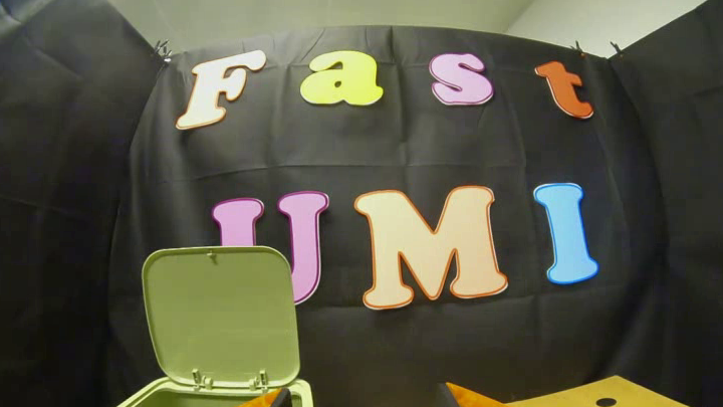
1. The surface at (483, 158) — depth? Answer in a sentence.
Along the camera's viewing axis, the surface at (483, 158) is 765mm out.
2. Estimate depth: the surface at (542, 99). Answer in a sentence.
Seen from the camera, the surface at (542, 99) lies at a depth of 792mm.
3. how far apart the surface at (573, 203) and the surface at (329, 85)
Answer in a sentence.
The actual distance between the surface at (573, 203) and the surface at (329, 85) is close to 744mm.
4. The surface at (329, 85) — depth? Answer in a sentence.
From where the picture was taken, the surface at (329, 85) is about 843mm away.
5. Estimate how far from the lens the surface at (498, 88) is. Answer in a sentence.
The surface at (498, 88) sits 810mm from the camera.
6. What depth does the camera see the surface at (573, 203) at? Answer in a sentence.
Judging by eye, the surface at (573, 203) is 703mm from the camera.
